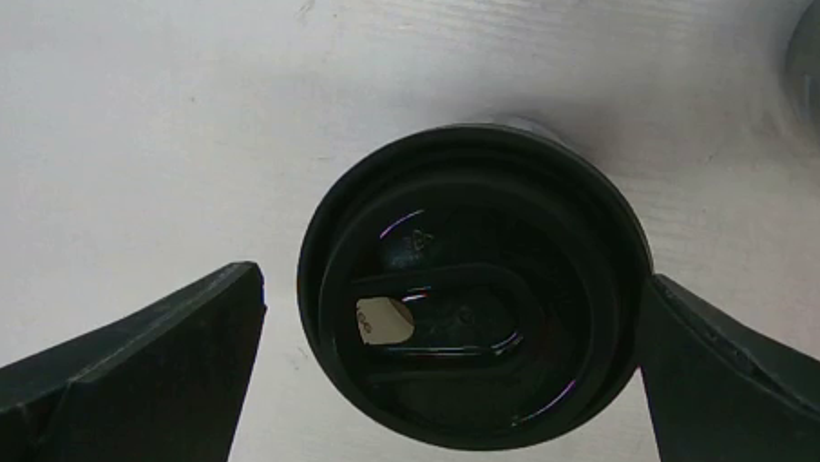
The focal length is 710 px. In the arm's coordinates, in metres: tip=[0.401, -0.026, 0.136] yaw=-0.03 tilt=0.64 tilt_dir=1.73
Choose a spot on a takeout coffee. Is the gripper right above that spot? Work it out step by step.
Takeout coffee: pixel (471, 310)
Going straight down, the gripper lands at: (455, 267)
Offset right in the image ≈ 0.003 m
Offset up in the image ≈ -0.011 m
Image right, in the arm's axes = (cos(yaw), sin(yaw)) = (cos(-0.03), sin(-0.03)) = (1.000, -0.030)
Image up, in the arm's axes = (-sin(yaw), cos(yaw)) = (0.030, 1.000)
Move = offset right * image right + offset up * image up = 0.003 * (1.000, -0.030) + (-0.011) * (0.030, 1.000) = (0.003, -0.011) m
Target = tip + move = (0.401, -0.026) + (0.003, -0.011) = (0.404, -0.037) m
Length of the move = sqrt(0.003^2 + (-0.011)^2) = 0.011 m
Lined up (within 0.02 m)? 0.011 < 0.02, so yes
